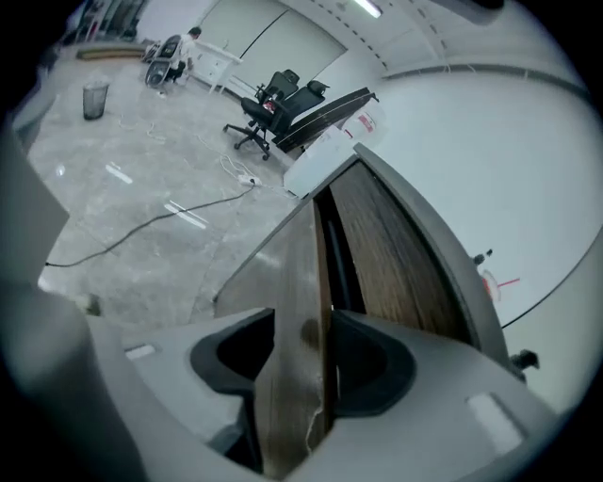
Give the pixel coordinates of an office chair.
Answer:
[257,108]

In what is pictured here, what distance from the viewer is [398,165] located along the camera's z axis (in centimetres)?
79.8

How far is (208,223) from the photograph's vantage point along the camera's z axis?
2.559 feet

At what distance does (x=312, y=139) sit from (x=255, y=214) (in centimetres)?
201.3

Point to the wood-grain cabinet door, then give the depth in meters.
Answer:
[302, 281], 0.123 meters

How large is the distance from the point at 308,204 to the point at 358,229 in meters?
0.07

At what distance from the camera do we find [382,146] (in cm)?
100.8

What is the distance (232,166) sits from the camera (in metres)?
1.16

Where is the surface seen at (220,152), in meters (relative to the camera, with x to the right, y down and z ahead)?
(-0.761, -0.823, 1.131)

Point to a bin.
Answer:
(93,96)

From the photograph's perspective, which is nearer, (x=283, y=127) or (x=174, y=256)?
(x=174, y=256)

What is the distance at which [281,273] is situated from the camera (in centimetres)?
14.8

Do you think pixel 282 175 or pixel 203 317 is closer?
pixel 203 317

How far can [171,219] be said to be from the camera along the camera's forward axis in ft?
2.04

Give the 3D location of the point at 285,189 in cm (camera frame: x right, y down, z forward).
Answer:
(-18.1, -57.3, 159.1)

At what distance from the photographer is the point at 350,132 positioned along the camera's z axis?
1.14m

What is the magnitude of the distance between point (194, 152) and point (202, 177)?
0.31 metres

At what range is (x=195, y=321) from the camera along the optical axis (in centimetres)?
49.9

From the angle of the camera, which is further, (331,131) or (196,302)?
(331,131)

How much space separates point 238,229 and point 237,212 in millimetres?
148
